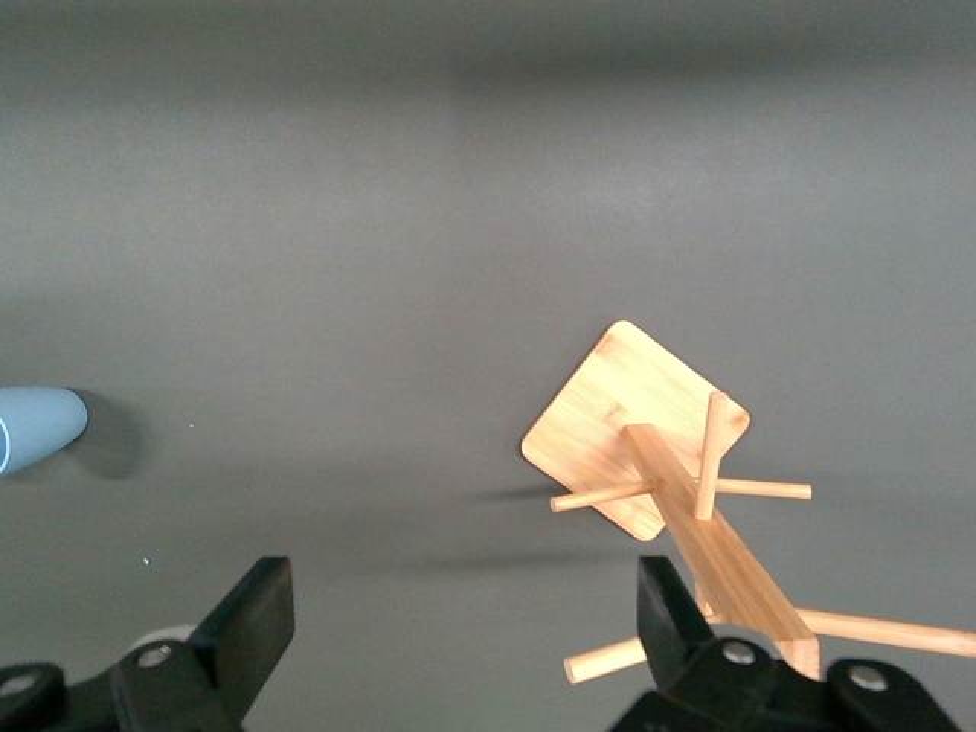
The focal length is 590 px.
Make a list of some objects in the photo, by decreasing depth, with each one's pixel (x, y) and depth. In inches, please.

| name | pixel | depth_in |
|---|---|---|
| wooden mug rack | [636, 436] | 20.2 |
| light blue cup | [35, 423] | 20.2 |

